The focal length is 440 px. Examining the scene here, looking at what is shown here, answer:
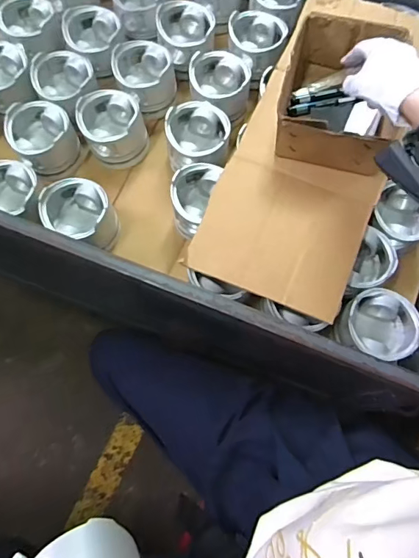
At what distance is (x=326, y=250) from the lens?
628 mm

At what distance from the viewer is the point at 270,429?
0.54 metres

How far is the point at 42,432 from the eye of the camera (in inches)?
42.90

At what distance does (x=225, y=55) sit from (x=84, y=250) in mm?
466

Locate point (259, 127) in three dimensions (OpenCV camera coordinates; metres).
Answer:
(0.079, -0.241, 0.695)

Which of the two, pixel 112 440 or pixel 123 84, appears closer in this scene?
pixel 123 84

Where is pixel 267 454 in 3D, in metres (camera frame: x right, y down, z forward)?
(0.069, 0.210, 0.524)

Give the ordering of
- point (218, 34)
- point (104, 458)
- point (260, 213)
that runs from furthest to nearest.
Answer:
point (104, 458) > point (218, 34) > point (260, 213)

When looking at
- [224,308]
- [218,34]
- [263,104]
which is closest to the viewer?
[224,308]

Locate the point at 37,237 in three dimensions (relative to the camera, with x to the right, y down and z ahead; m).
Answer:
(-0.213, -0.051, 0.543)

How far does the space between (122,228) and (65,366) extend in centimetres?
53.4

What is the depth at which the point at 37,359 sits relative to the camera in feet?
3.62

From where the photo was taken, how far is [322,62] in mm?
716

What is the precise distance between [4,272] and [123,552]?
0.82 m

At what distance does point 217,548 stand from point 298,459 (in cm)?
13.8

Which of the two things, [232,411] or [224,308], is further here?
[232,411]

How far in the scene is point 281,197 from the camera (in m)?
0.66

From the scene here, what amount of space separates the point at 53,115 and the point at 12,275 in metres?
0.47

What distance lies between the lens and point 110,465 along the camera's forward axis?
108.2 cm

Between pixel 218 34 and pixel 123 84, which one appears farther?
pixel 218 34

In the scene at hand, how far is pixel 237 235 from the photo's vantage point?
643 millimetres

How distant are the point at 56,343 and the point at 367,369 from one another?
847 millimetres

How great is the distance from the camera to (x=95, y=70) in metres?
0.80
